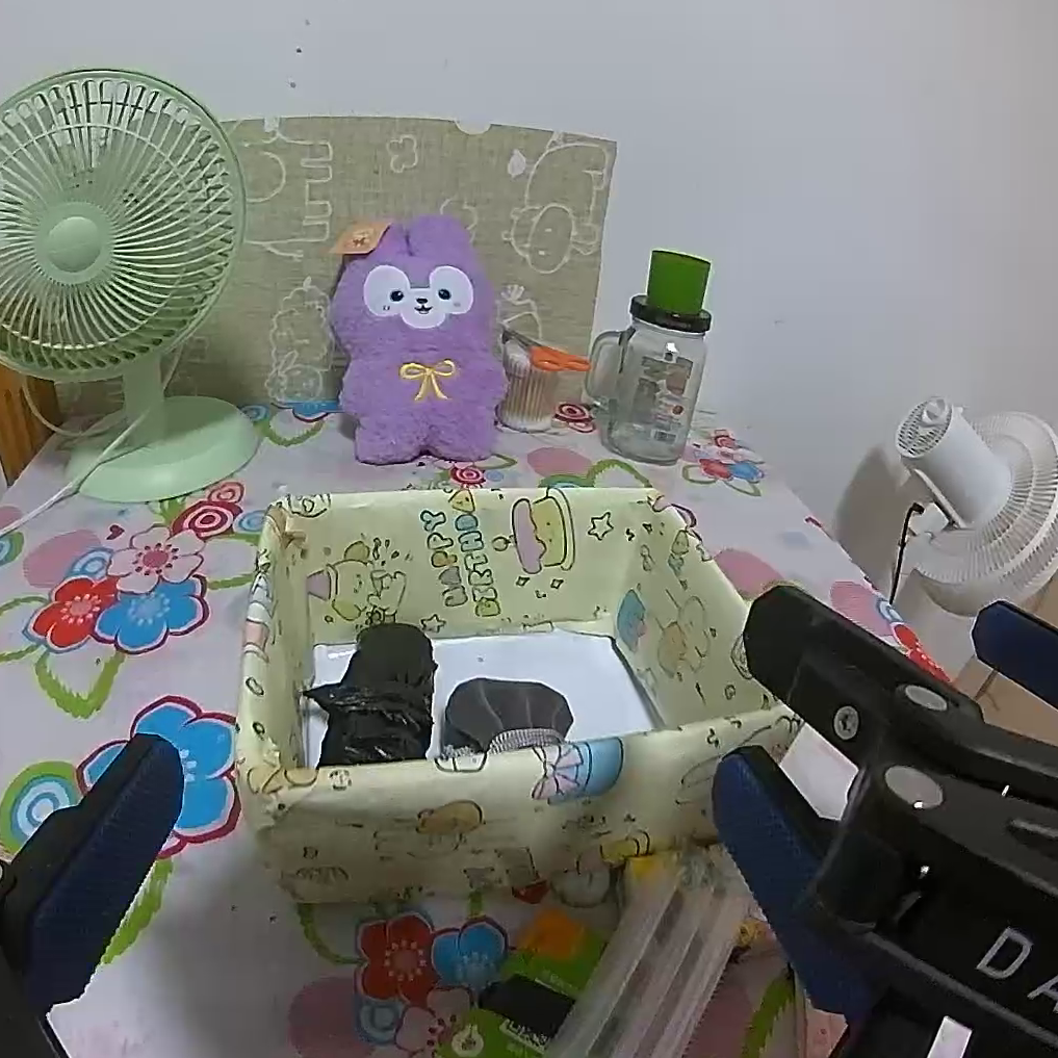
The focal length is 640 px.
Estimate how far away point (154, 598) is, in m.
0.370
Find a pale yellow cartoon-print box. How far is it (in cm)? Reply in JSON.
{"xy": [473, 560], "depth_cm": 31.4}
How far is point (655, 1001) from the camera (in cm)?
16.8
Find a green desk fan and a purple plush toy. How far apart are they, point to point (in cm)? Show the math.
Green desk fan: at (92, 208), depth ≈ 29.4 cm
Purple plush toy: at (410, 307), depth ≈ 49.0 cm
Offset across the image ≈ 18.1 cm
Depth offset = 49.0 - 29.4 = 19.6 cm
Distance = √(offset across the image² + depth offset²) = √(18.1² + 19.6²) = 26.7 cm
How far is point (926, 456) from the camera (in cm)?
58.0
